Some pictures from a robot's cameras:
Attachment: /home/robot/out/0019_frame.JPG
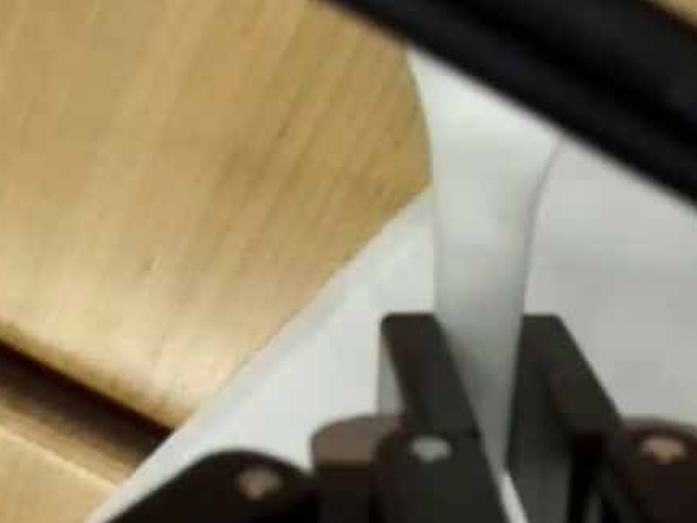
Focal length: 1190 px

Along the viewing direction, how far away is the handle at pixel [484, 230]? approximately 15.8 cm
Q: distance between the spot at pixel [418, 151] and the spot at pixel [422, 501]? approximately 12.2 cm
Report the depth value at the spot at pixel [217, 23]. approximately 23.3 cm
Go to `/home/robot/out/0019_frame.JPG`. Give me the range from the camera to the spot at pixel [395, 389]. approximately 15.3 cm
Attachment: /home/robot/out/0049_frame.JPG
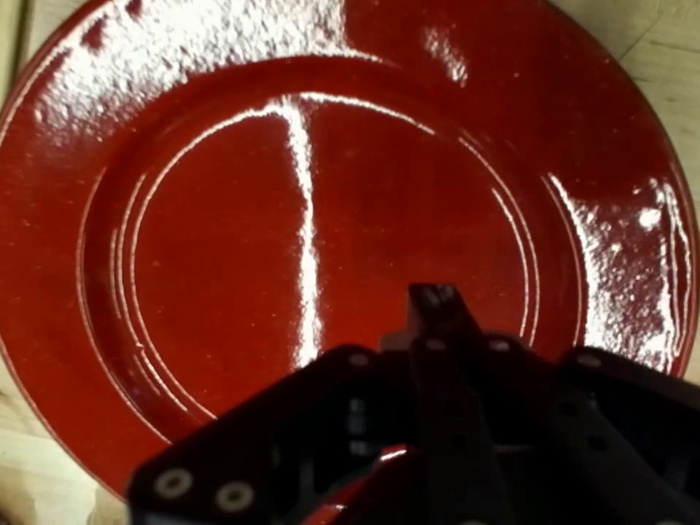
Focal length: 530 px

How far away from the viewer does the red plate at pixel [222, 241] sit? approximately 20.7 cm
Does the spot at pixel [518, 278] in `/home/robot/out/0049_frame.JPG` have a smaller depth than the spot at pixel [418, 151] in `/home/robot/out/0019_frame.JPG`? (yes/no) yes
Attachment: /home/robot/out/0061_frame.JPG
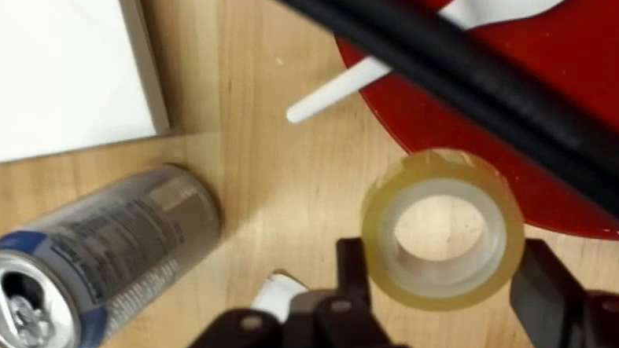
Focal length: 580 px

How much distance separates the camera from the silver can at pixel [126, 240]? approximately 27.6 cm
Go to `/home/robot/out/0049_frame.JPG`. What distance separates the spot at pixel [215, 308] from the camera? approximately 21.7 cm
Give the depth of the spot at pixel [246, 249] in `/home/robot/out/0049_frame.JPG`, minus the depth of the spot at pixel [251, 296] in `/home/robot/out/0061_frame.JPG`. -15.1 cm
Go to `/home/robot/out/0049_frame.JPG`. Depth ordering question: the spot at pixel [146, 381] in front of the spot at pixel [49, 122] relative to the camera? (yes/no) no
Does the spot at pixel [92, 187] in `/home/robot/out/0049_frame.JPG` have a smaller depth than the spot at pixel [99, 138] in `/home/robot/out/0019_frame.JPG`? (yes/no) yes
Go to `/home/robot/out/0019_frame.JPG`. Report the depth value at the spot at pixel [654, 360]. approximately 23.0 cm
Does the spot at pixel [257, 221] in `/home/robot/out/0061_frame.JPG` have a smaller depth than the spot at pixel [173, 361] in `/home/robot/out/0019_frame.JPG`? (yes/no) no
